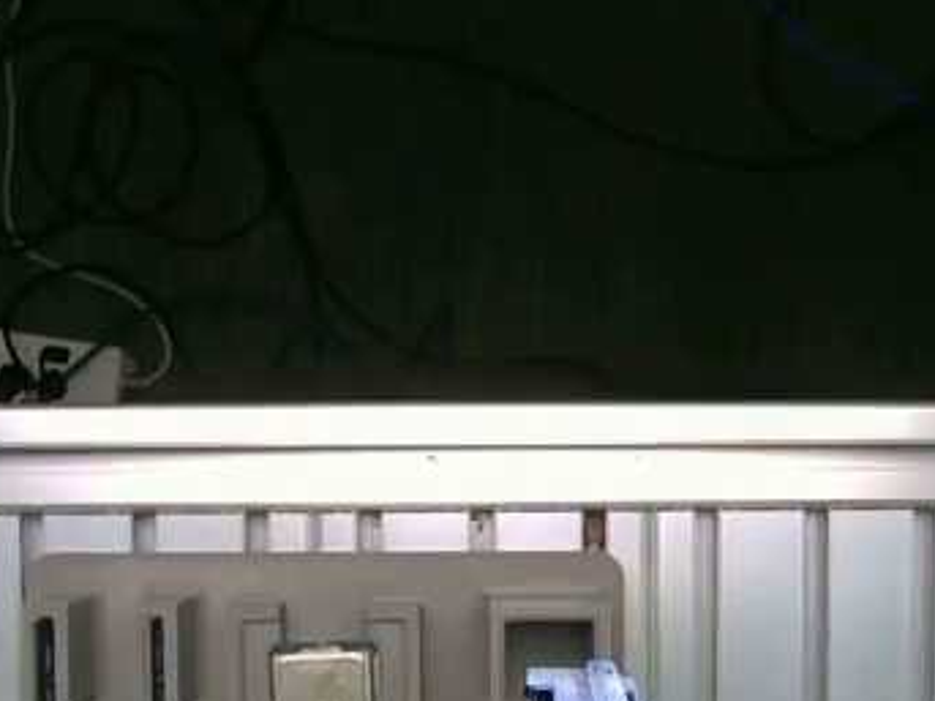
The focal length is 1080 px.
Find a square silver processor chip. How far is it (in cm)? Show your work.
Location: (323, 683)
Edges: (273, 695), (374, 695)
Size in pixels = 374 - 273 = 101 px
Real size ~ 3.4 cm
Depth = focal length * real size / size in pixels = 1080 * 3.4 / 101 = 36.4 cm
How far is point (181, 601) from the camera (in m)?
0.358
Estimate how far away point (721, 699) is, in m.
0.389
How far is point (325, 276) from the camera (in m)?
1.212
